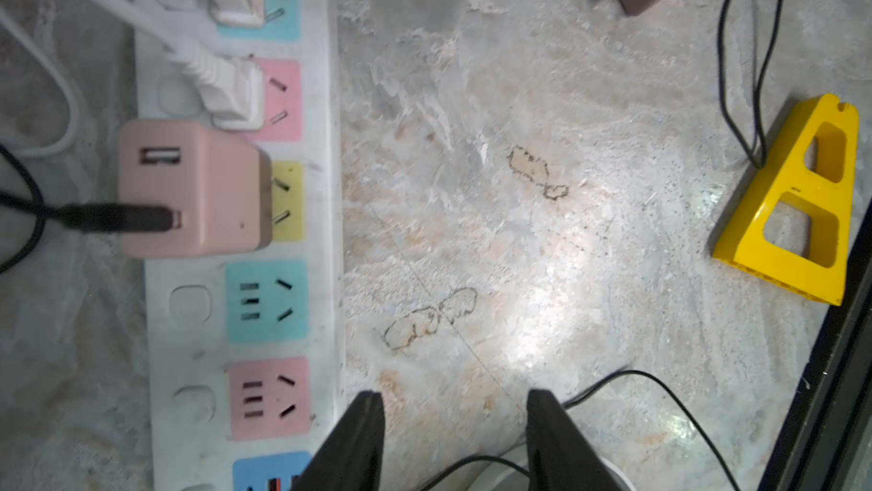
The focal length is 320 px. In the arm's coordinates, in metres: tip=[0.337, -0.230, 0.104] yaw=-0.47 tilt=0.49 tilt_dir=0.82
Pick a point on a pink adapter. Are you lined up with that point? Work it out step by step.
Pink adapter: pixel (190, 167)
Where the gripper would land: (432, 313)
Gap right in the picture ~ -0.080 m
Gap up in the picture ~ 0.066 m
Picture right, in the arm's axes = (cos(yaw), sin(yaw)) = (cos(-0.47), sin(-0.47)) = (0.892, -0.453)
Picture up, in the arm's axes = (-sin(yaw), cos(yaw)) = (0.453, 0.892)
Move = gap right * picture right + gap up * picture up = -0.080 * (0.892, -0.453) + 0.066 * (0.453, 0.892) = (-0.041, 0.095) m
Goal = tip + move = (0.337, -0.230) + (-0.041, 0.095) = (0.296, -0.135) m
Distance to move = sqrt((-0.041)**2 + 0.095**2) = 0.103 m
Lined up (within 0.02 m)? 0.103 >= 0.02, so no
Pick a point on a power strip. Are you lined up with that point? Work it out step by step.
Power strip: pixel (244, 315)
Where the gripper would land: (432, 313)
Gap right in the picture ~ -0.086 m
Gap up in the picture ~ 0.011 m
Picture right, in the arm's axes = (cos(yaw), sin(yaw)) = (cos(-0.47), sin(-0.47)) = (0.892, -0.453)
Picture up, in the arm's axes = (-sin(yaw), cos(yaw)) = (0.453, 0.892)
Move = gap right * picture right + gap up * picture up = -0.086 * (0.892, -0.453) + 0.011 * (0.453, 0.892) = (-0.072, 0.049) m
Goal = tip + move = (0.337, -0.230) + (-0.072, 0.049) = (0.265, -0.181) m
Distance to move = sqrt((-0.072)**2 + 0.049**2) = 0.087 m
Lined up (within 0.02 m)? 0.087 >= 0.02, so no
